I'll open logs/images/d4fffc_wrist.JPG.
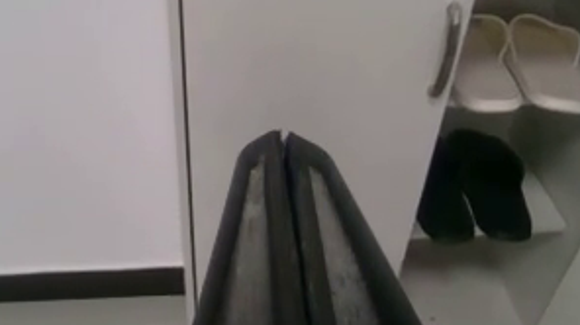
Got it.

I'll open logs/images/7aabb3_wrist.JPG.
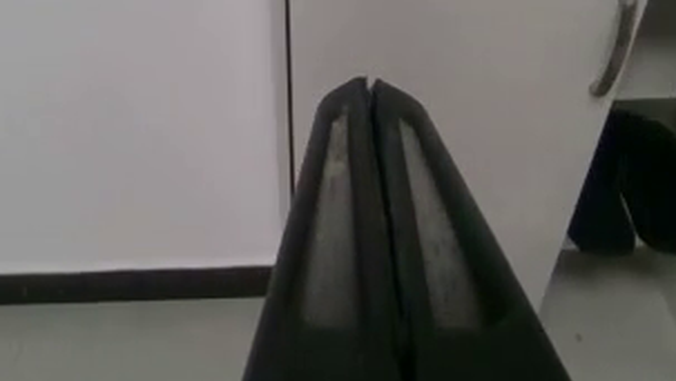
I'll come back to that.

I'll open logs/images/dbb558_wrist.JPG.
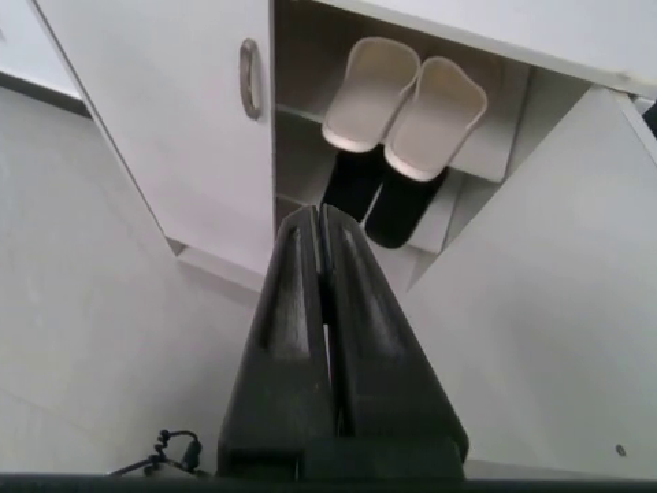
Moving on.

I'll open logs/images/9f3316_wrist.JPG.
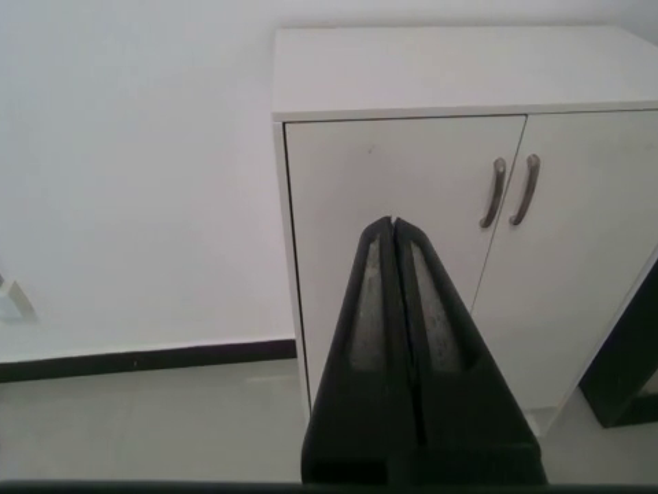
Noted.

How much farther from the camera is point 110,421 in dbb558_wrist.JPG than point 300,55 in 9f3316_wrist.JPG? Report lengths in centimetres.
42.8 centimetres
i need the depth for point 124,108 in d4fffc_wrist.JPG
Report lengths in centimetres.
93.1 centimetres
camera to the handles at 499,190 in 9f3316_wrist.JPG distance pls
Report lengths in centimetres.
50.6 centimetres
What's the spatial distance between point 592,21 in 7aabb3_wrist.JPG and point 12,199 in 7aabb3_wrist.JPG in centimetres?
81.5 centimetres
